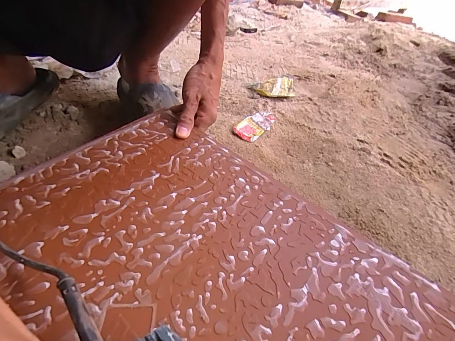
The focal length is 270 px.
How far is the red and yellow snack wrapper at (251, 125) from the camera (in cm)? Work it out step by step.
Endpoints: (239, 137), (272, 113)
Actual size ~ 8.9 cm
Size in the image = sqrt((272 - 239)**2 + (137 - 113)**2) = 41 px
Distance from the camera = focal length * actual size / size in the image = 270 * 8.9 / 41 = 58.6 cm
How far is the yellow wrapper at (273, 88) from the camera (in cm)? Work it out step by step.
Endpoints: (247, 88), (293, 86)
Actual size ~ 12.2 cm
Size in the image = sqrt((293 - 247)**2 + (88 - 86)**2) = 46 px
Distance from the camera = focal length * actual size / size in the image = 270 * 12.2 / 46 = 71.6 cm
